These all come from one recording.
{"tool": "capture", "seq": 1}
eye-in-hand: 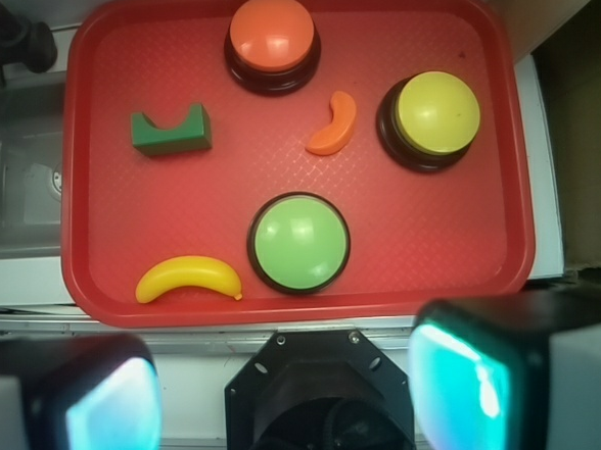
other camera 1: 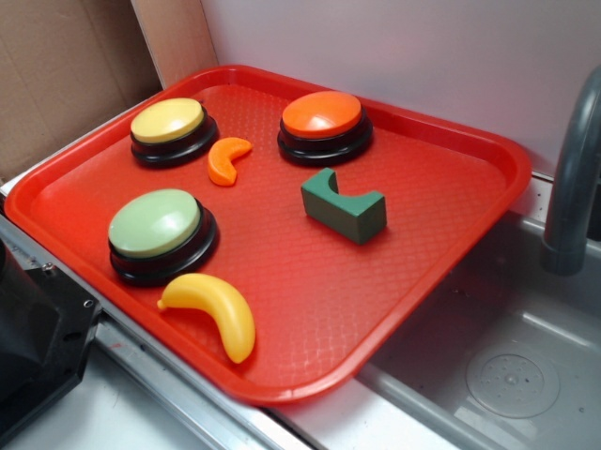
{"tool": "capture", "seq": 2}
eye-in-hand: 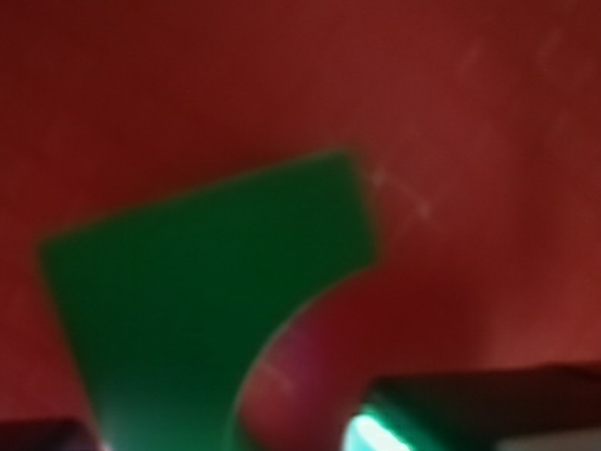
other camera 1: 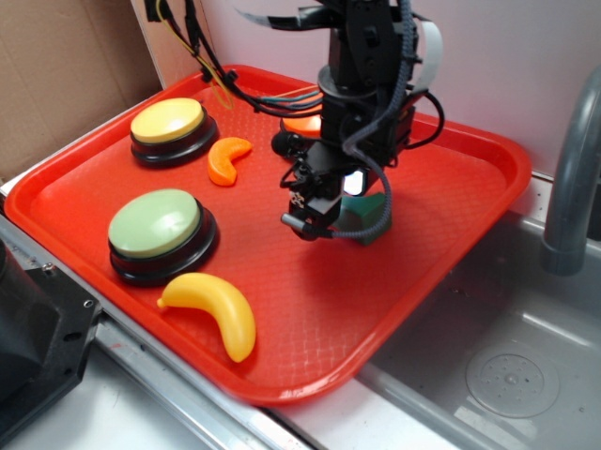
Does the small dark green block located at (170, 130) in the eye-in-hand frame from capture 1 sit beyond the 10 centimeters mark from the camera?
Yes
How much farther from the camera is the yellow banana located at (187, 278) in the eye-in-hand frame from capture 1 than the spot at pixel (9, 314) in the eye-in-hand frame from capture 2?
19.0 centimeters
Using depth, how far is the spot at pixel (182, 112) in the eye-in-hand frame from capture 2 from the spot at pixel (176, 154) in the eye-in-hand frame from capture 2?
0.6 centimeters
